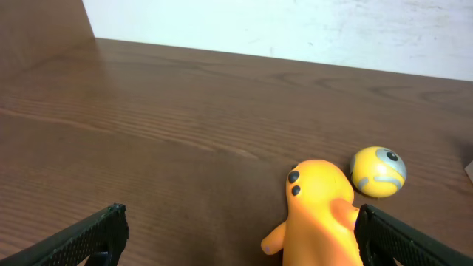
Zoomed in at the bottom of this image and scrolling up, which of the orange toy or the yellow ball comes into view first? the orange toy
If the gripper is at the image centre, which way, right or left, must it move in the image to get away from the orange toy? left
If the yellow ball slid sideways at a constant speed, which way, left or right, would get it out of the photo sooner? right
